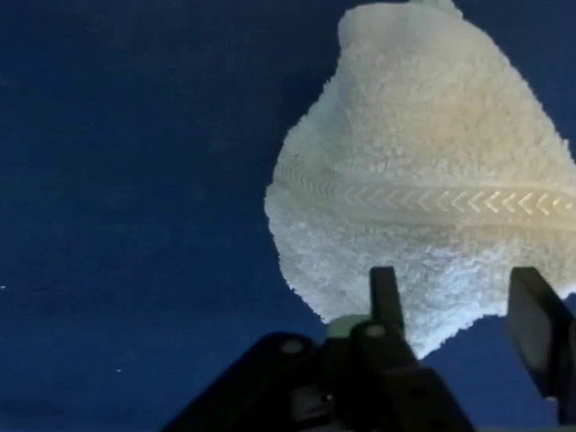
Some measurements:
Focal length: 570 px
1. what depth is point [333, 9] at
about 29.2 cm
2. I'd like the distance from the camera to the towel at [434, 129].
about 17.7 cm
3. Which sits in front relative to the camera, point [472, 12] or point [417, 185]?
point [417, 185]
